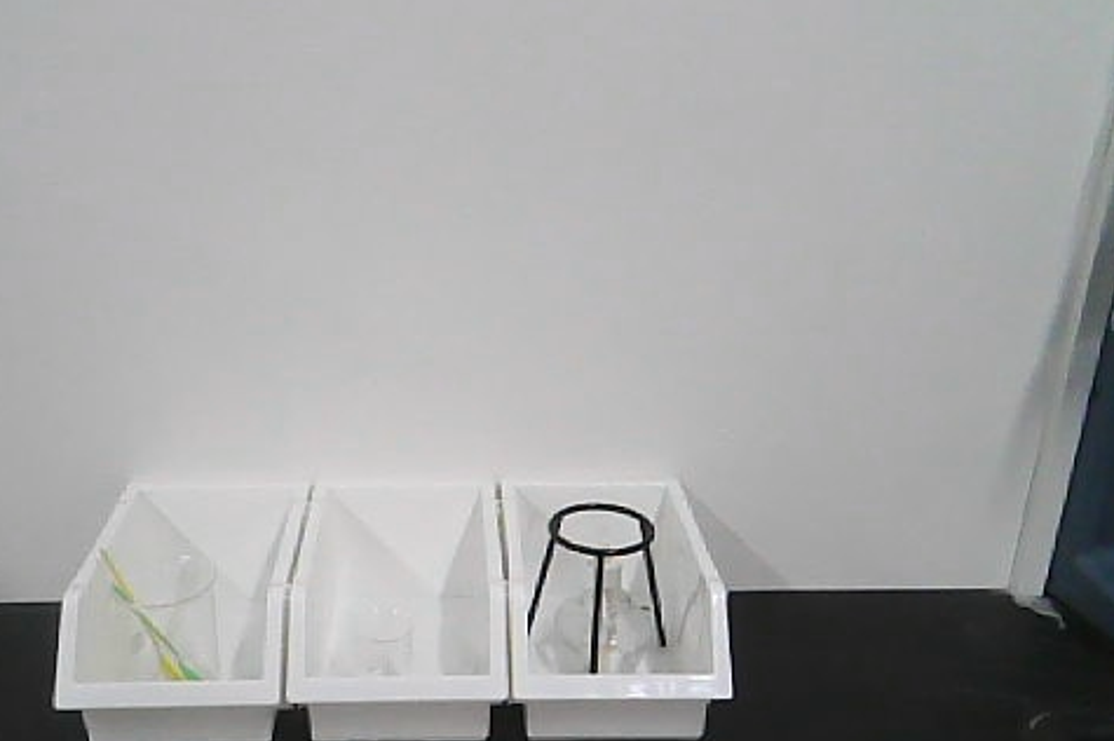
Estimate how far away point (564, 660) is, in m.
0.935
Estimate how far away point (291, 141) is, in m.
0.873
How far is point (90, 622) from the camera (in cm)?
82.9
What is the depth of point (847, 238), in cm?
92.0
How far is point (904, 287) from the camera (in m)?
0.938
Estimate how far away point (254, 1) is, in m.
0.836
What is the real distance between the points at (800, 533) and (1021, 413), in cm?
20.9
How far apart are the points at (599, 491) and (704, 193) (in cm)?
25.7
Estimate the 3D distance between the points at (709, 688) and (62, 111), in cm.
63.9
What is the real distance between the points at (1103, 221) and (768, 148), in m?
0.271
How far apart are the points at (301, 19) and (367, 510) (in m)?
0.389
